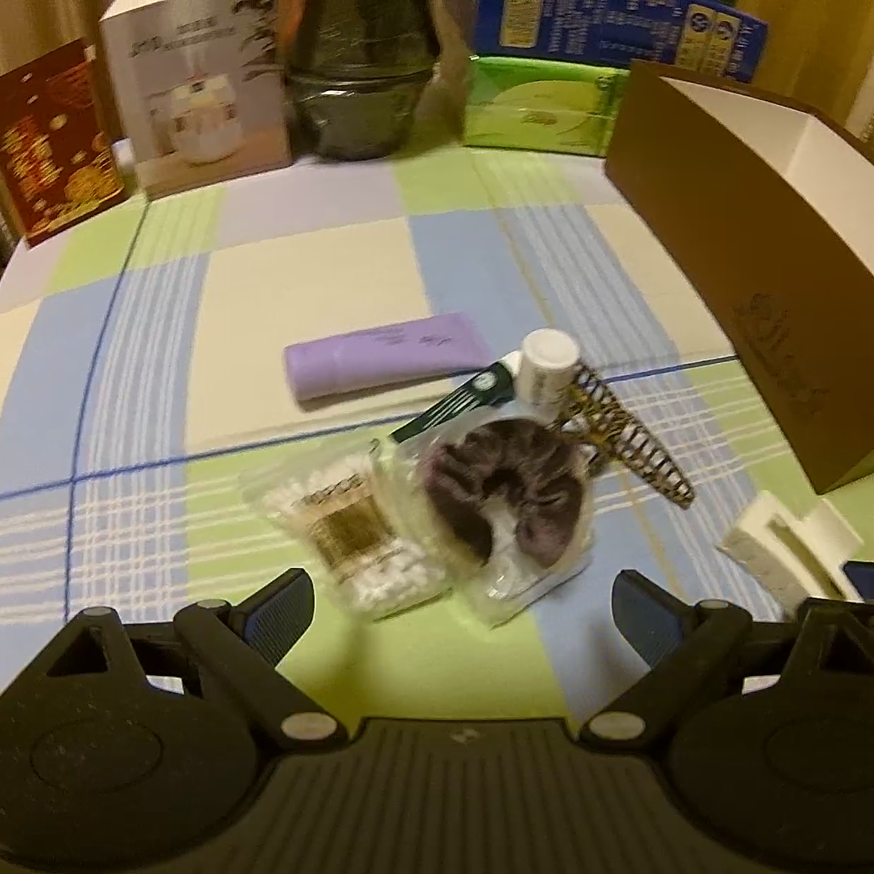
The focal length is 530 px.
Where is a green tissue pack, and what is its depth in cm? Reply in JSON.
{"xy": [523, 103], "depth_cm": 38.3}
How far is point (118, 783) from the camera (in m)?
0.042
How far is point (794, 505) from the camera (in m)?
0.258
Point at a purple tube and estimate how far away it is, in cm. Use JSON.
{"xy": [440, 345], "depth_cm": 27.6}
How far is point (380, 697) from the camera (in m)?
0.193
